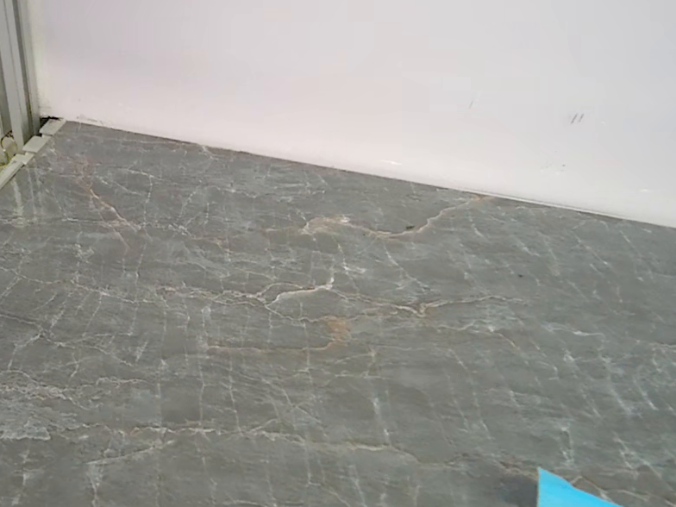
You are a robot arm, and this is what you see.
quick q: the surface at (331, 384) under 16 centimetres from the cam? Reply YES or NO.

NO

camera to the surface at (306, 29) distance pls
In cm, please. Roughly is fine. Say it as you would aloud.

forty-two centimetres

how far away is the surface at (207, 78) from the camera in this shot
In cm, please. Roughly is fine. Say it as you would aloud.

forty-four centimetres

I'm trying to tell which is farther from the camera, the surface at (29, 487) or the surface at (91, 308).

the surface at (91, 308)

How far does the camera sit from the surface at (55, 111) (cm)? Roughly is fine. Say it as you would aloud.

forty-five centimetres

